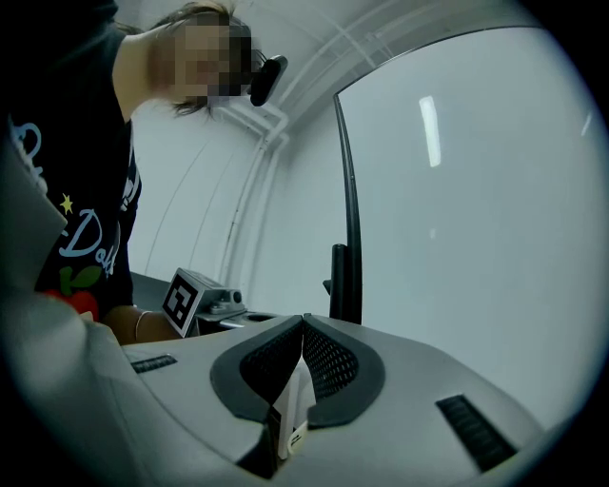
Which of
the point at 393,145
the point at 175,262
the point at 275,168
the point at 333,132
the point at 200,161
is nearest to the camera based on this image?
the point at 393,145

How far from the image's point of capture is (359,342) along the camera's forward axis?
0.07m

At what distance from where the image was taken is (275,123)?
52.69 inches

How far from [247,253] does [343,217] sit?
0.79 metres

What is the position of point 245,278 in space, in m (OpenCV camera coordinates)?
(-0.465, 0.268, 1.069)

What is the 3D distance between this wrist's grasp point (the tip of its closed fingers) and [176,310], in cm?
15.5

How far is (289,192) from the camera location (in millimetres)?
1435

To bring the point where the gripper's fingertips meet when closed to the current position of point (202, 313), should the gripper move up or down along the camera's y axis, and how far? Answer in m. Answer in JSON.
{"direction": "down", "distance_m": 0.032}

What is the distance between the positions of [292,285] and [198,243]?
77.1cm

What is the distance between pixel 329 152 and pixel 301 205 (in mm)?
535

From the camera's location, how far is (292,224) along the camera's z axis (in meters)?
1.23

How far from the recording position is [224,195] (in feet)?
3.65

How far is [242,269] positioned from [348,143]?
3.619ft

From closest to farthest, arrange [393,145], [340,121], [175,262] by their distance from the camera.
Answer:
[393,145] < [340,121] < [175,262]

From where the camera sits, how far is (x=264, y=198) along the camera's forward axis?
1319mm

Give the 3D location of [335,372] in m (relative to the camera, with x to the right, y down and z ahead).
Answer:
(0.018, 0.076, 0.068)

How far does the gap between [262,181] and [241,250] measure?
2.472 ft

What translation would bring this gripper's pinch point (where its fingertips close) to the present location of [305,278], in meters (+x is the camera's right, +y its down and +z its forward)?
(0.011, 0.174, 0.833)

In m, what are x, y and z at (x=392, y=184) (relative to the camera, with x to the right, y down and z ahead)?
(0.117, -0.081, 0.169)

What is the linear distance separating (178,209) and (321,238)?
108.2 centimetres

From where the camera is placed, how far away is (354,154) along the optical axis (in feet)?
0.76

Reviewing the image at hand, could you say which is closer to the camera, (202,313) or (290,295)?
(202,313)

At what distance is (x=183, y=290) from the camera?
5.59 inches

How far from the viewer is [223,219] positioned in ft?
3.54

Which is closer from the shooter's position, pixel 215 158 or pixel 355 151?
pixel 355 151

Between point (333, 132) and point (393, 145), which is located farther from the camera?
point (333, 132)

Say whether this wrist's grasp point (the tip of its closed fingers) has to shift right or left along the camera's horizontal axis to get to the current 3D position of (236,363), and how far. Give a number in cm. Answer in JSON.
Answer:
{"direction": "left", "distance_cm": 2.9}
